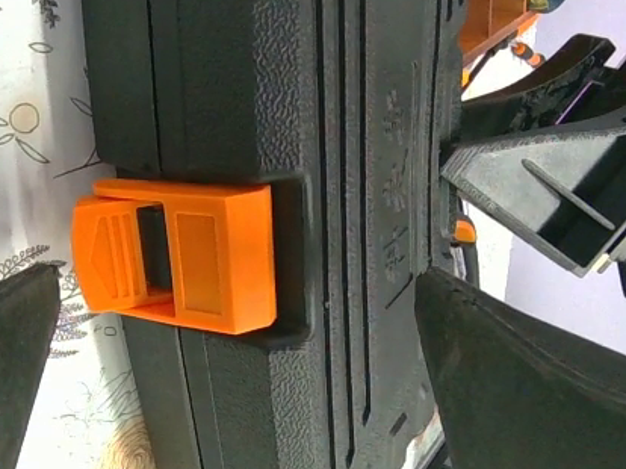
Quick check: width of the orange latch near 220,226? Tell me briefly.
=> 2.0 inches or so.
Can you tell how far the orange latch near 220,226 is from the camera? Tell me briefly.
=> 5.4 inches, roughly.
